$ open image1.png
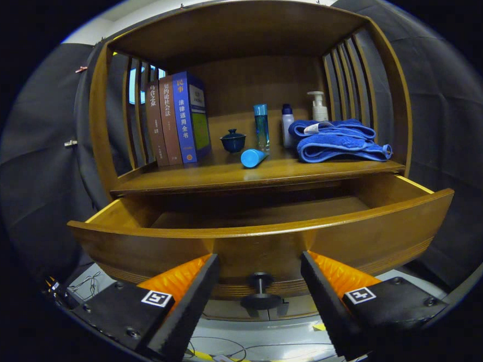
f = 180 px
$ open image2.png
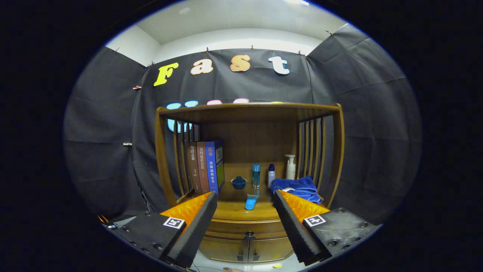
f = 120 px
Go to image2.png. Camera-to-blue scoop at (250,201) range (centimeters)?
40.1
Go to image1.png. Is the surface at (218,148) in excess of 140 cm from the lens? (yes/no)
No.
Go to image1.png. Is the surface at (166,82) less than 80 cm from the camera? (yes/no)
Yes.
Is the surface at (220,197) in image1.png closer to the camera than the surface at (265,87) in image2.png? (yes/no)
Yes.
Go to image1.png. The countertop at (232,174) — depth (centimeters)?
28.9
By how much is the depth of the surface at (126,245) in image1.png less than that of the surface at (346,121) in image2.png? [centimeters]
54.8
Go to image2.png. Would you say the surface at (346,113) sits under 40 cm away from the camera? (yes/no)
No.
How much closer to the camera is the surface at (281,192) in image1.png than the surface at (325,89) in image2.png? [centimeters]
49.2
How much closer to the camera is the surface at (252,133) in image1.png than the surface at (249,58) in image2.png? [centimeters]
57.8
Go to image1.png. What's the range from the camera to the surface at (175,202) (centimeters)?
45.2
